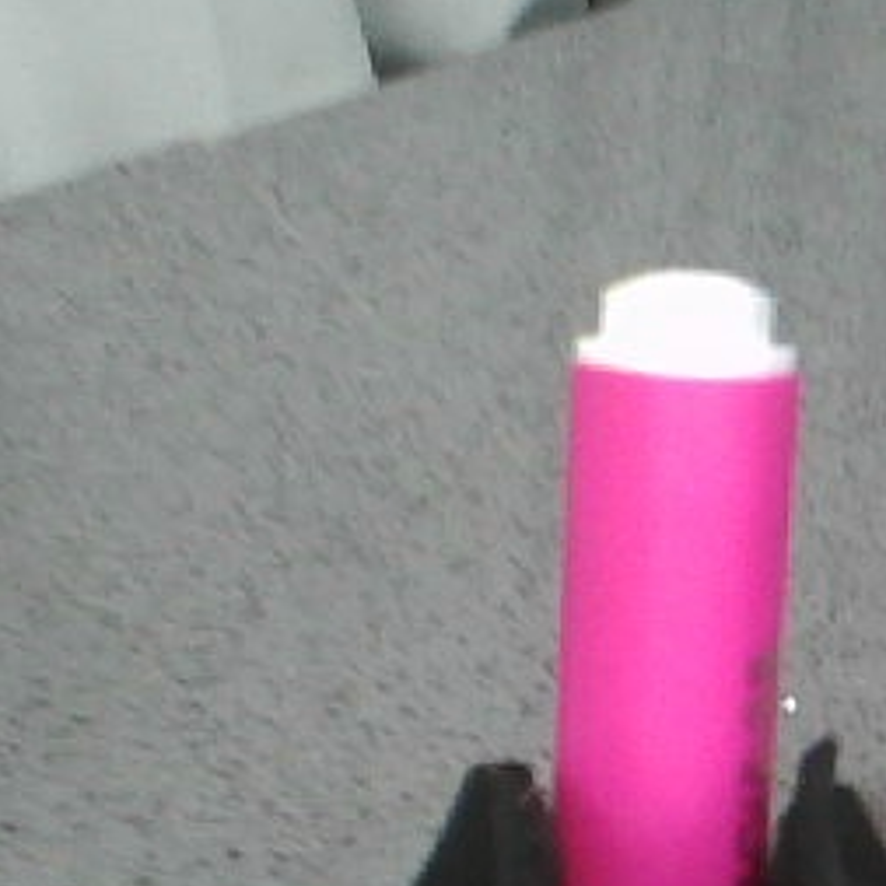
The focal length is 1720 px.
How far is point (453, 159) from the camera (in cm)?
52.0
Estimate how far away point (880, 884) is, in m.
0.10
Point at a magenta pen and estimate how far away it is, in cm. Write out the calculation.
Position in the image: (684, 379)
Opposite edges: (554, 793), (767, 804)
Size in pixels = √((767 - 554)² + (804 - 793)²) = 213 px
True size ≈ 1.3 cm
Depth = focal length × true size / size in pixels = 1720 × 1.3 / 213 = 10.5 cm
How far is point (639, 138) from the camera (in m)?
0.53
